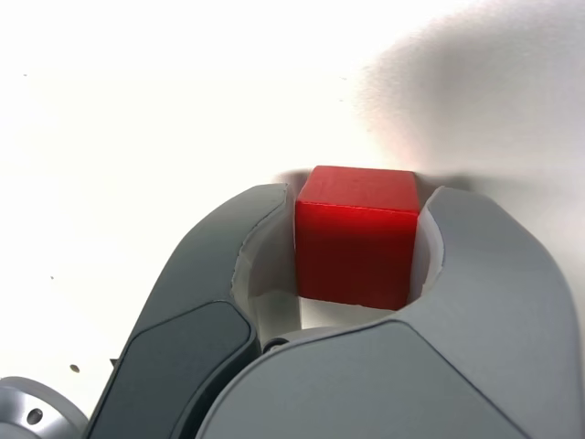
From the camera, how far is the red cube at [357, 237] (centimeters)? 11.3 cm
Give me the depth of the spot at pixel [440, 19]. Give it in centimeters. 11.8 cm
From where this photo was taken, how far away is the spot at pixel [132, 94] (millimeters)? 159 mm
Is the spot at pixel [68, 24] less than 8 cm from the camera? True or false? False
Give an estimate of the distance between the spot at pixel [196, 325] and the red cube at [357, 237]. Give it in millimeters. 60 mm
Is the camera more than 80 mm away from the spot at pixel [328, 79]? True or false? True
